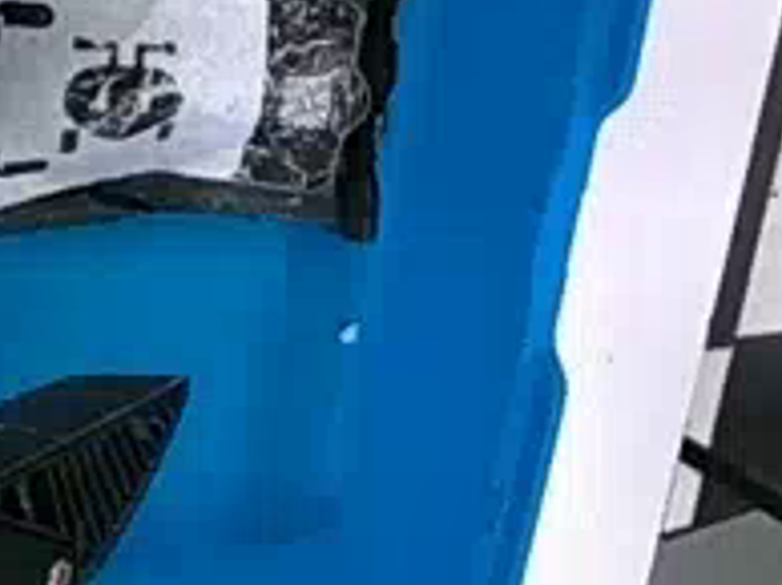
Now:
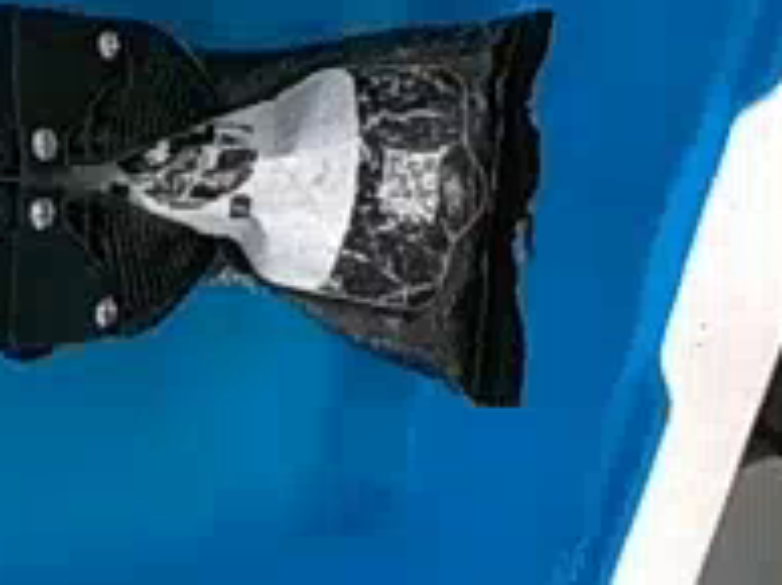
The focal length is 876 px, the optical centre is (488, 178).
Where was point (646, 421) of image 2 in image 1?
[548, 405]
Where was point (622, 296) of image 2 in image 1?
[515, 288]
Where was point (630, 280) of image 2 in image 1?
[520, 272]
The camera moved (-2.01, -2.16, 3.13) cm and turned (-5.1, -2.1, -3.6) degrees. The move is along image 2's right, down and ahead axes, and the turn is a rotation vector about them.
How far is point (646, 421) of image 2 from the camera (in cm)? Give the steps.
In image 1: (548, 405)
Lens distortion: small
With the camera's turn undone = (548, 405) rotated by (5.1, 2.1, 3.6) degrees = (567, 328)
Shift in y = 328 - 421 = -93 px
Pixels from centre = 328 - 178 = 150 px
Depth = (focal length * move down - pixels from centre * move ahead) / shift = (876 * (-2.16) - 150 * 3.13) / (-93) = (-1892.16 - 469.5) / (-93) = -2361.66 / (-93) = 25.4 cm
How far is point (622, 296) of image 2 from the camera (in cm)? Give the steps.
In image 1: (515, 288)
Lens distortion: small
With the camera's turn undone = (515, 288) rotated by (5.1, 2.1, 3.6) degrees = (542, 212)
Shift in y = 212 - 296 = -84 px
Pixels from centre = 212 - 178 = 34 px
Depth = (focal length * move down - pixels from centre * move ahead) / shift = (876 * (-2.16) - 34 * 3.13) / (-84) = (-1892.16 - 106.42) / (-84) = -1998.58 / (-84) = 23.8 cm
